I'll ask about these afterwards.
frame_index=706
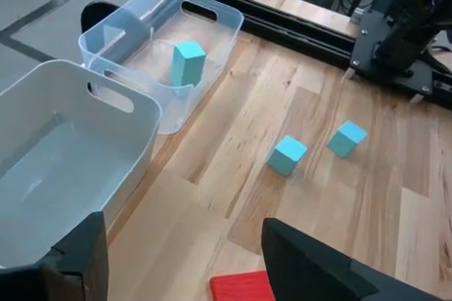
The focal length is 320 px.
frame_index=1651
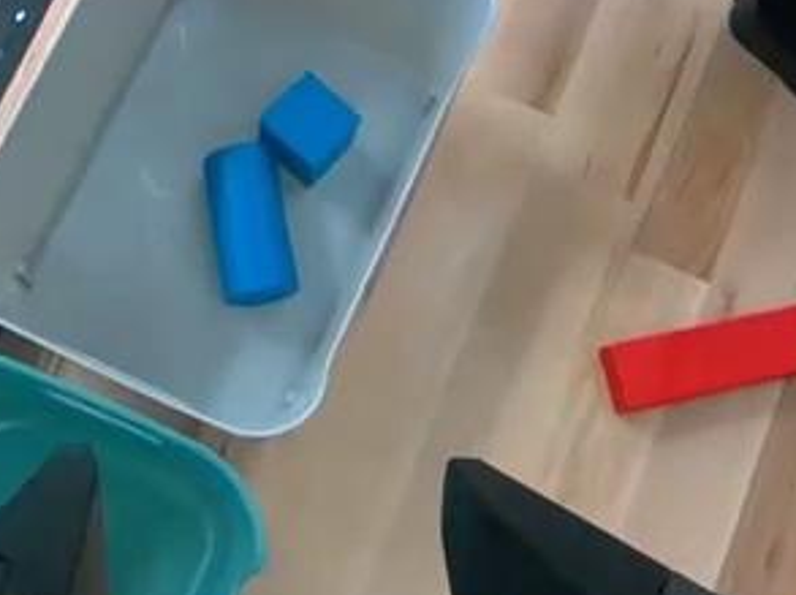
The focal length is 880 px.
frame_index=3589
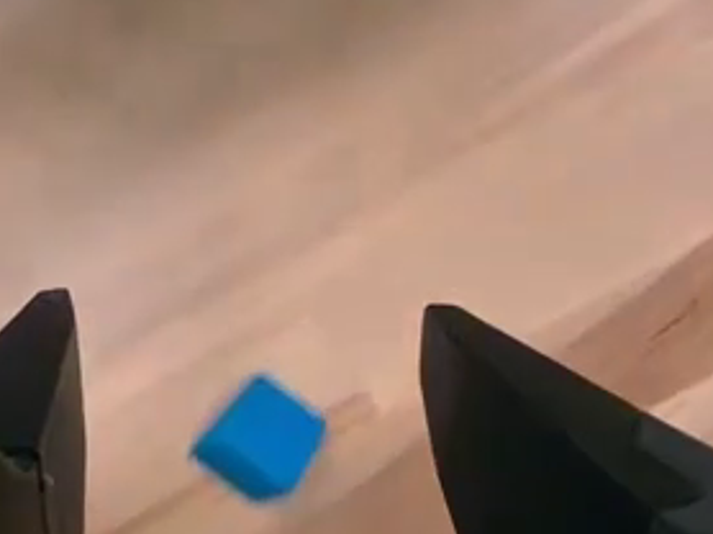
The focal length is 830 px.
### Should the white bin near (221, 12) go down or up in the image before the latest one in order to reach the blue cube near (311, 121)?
Down

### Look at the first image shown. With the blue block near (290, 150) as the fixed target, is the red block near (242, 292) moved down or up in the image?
Up

